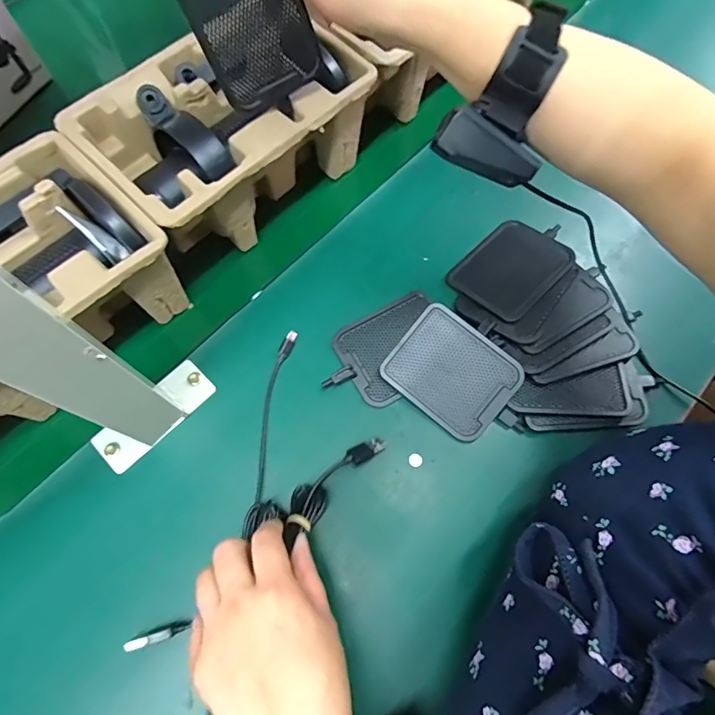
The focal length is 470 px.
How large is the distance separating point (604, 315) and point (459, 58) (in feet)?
0.797

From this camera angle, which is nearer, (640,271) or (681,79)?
(681,79)

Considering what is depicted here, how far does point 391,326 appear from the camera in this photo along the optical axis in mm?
424

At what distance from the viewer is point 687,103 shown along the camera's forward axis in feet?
0.905

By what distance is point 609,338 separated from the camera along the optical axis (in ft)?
1.318

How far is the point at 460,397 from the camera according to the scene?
1.269 feet

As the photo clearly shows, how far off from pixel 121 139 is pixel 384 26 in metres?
0.245

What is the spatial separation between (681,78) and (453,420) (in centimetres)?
26.9

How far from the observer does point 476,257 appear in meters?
0.438

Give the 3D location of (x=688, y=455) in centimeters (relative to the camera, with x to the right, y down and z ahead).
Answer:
(15.9, 4.7, 22.4)

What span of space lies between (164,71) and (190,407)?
0.286 meters

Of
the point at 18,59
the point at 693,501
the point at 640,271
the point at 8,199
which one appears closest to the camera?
the point at 693,501

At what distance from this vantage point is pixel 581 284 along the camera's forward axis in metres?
0.419

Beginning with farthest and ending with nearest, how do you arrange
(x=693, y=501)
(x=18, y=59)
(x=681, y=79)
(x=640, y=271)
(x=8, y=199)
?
(x=18, y=59) → (x=640, y=271) → (x=8, y=199) → (x=681, y=79) → (x=693, y=501)

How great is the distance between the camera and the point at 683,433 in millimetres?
242

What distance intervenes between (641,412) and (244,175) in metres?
0.371

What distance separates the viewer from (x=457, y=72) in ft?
0.985

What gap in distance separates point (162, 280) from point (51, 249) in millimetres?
92

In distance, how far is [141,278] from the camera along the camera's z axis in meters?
0.361

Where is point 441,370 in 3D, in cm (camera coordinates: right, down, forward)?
(7.0, 1.1, 39.1)

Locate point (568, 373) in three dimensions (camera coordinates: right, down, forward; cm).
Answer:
(17.7, 1.3, 39.1)

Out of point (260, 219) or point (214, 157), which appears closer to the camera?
point (214, 157)

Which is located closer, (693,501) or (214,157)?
(693,501)
